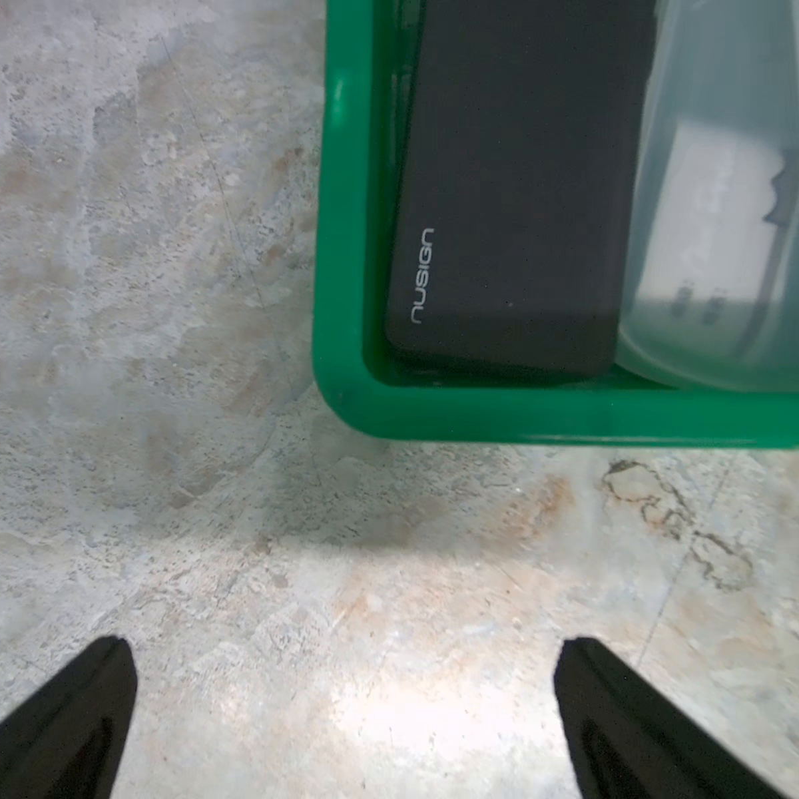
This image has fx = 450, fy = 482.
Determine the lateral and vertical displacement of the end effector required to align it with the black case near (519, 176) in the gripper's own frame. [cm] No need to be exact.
Right by 5 cm and up by 8 cm.

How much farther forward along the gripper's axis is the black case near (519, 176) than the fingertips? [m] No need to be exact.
Approximately 0.09 m.

